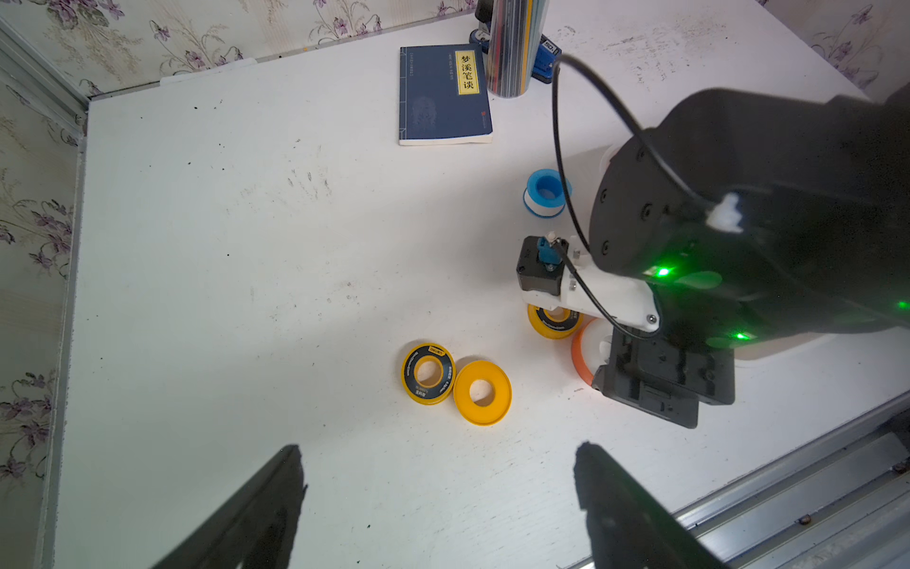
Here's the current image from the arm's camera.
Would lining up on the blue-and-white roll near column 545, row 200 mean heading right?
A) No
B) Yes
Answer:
B
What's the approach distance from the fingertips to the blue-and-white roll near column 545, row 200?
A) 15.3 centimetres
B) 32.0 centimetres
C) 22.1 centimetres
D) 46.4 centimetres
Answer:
B
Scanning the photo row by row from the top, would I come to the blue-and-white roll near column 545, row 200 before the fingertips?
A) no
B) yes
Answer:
B
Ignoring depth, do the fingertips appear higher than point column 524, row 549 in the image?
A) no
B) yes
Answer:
B
